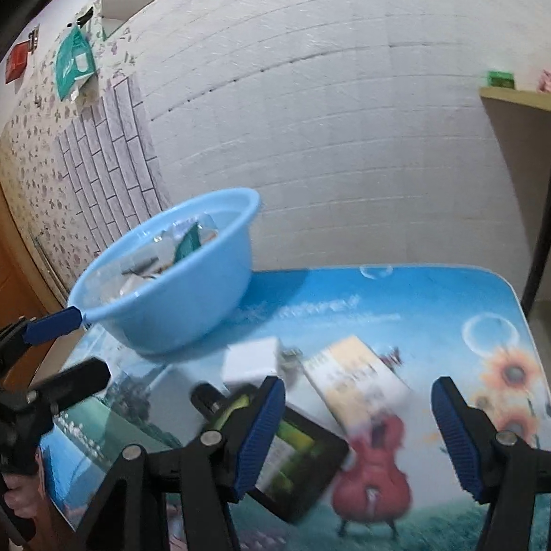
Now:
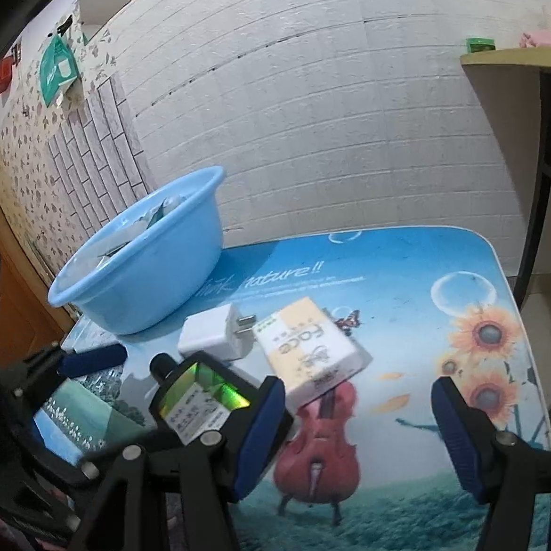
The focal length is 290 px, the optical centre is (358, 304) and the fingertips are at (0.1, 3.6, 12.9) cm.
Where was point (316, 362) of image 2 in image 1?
[374, 401]
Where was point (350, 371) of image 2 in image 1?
[400, 407]
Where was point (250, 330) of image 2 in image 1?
[297, 364]
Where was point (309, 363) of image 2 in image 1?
[367, 403]
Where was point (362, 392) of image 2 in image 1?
[409, 425]
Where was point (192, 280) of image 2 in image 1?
[223, 306]
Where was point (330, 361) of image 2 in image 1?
[386, 400]
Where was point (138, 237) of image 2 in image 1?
[177, 265]
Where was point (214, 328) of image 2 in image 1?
[262, 362]
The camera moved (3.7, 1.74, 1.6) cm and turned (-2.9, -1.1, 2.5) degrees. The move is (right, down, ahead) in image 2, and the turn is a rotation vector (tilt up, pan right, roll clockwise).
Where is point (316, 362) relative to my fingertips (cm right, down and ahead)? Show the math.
Match in image 1: (374, 401)
Lens distortion: small
Without the rotation = (374, 401) rotated by (2.9, 1.1, -2.5) degrees = (383, 384)
Parallax in x = 383 − 316 = 67 px
Pixels from centre = 383 − 358 = 25 px
Depth = (focal length × move right − pixels from centre × move ahead) / parallax = (290 × 3.7 − 25 × 1.6) / 67 = (1073 − 40) / 67 = 1033 / 67 = 15.4 cm
Right of the camera = (x − centre x) × depth / focal length = (316 − 358) × 15.4 / 290 = -2.2 cm
Down from the camera = (y − centre y) × depth / focal length = (362 − 304) × 15.4 / 290 = 3.1 cm
Offset = (right, down, depth) − fingertips = (-2.2, 3.1, 15.4) − (0.1, 3.6, 12.9) = (-2.3, -0.5, 2.5) cm
Between the fingers? no
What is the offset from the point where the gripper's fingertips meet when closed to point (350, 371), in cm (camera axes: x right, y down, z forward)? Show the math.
Match in image 1: (400, 407)
Lens distortion: small
Without the rotation = (400, 407) rotated by (2.9, 1.1, -2.5) degrees = (409, 389)
Parallax in x = 409 − 350 = 59 px
Pixels from centre = 409 − 358 = 51 px
Depth = (focal length × move right − pixels from centre × move ahead) / parallax = (290 × 3.7 − 51 × 1.6) / 59 = (1073 − 81.6) / 59 = 991.4 / 59 = 16.8 cm
Right of the camera = (x − centre x) × depth / focal length = (350 − 358) × 16.8 / 290 = -0.5 cm
Down from the camera = (y − centre y) × depth / focal length = (371 − 304) × 16.8 / 290 = 3.9 cm
Offset = (right, down, depth) − fingertips = (-0.5, 3.9, 16.8) − (0.1, 3.6, 12.9) = (-0.6, 0.3, 3.9) cm
Between the fingers? no
